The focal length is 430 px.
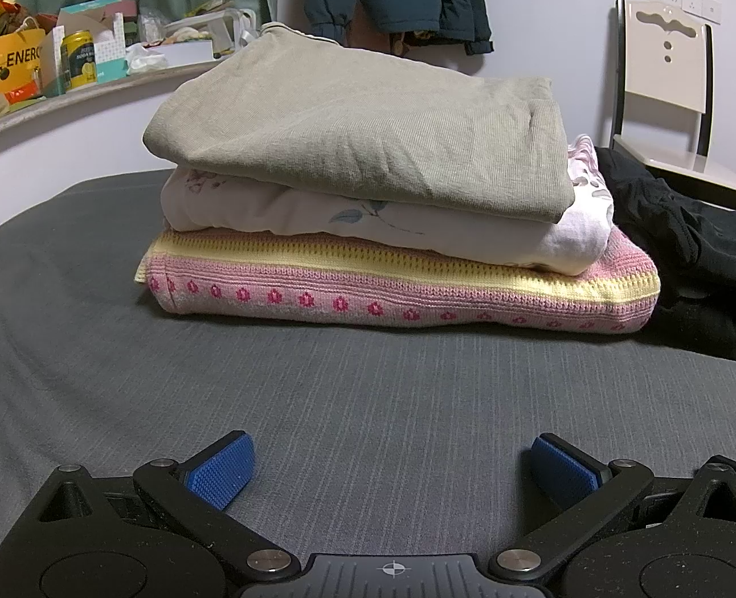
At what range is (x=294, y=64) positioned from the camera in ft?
0.733

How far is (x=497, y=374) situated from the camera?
172 millimetres

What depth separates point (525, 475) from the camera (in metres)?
0.129

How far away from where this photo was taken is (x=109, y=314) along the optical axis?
227 millimetres

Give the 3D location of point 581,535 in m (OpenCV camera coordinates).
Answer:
(0.037, 0.041, 0.060)

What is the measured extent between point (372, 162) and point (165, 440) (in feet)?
0.440

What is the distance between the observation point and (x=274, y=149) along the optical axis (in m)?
0.160

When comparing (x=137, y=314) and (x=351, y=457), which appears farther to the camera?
(x=137, y=314)

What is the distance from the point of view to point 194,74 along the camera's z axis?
76.8 cm

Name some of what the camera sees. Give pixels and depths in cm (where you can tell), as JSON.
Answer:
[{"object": "cluttered shelf", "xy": [53, 89]}, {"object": "white floral garment", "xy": [372, 220], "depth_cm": 17.4}, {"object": "pink knitted blanket", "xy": [394, 293], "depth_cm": 18.8}, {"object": "grey bedsheet", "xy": [394, 396], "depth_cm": 16.5}]

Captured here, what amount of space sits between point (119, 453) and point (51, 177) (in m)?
0.600

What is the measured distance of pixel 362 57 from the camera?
0.257 metres

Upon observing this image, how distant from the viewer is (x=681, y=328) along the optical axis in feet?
0.548

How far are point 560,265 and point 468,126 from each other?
0.070 metres

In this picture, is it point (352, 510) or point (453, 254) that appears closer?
point (352, 510)

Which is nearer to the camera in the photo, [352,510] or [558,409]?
[352,510]

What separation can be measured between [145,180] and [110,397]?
0.397 metres

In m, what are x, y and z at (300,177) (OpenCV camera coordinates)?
(-0.027, -0.048, 0.164)
